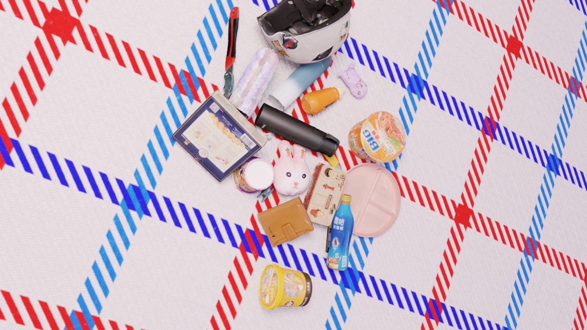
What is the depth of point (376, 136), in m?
1.214
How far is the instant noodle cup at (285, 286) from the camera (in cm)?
115.8
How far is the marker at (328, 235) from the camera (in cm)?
126.1
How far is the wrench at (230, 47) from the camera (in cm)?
116.3
